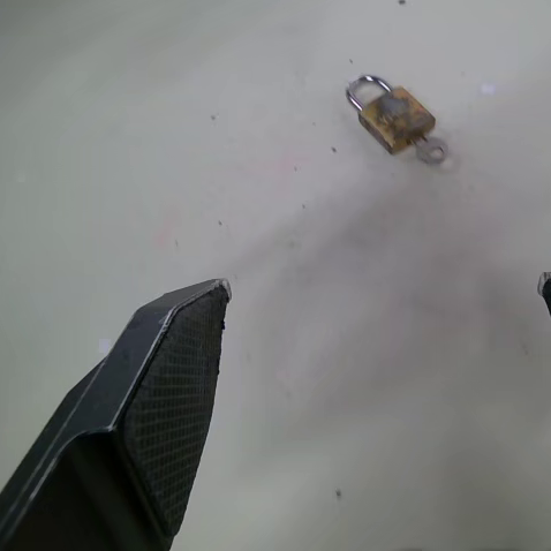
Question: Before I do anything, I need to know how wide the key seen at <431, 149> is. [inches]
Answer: about 0.5 inches

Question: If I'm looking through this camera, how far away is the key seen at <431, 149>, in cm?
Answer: about 18.0 centimetres

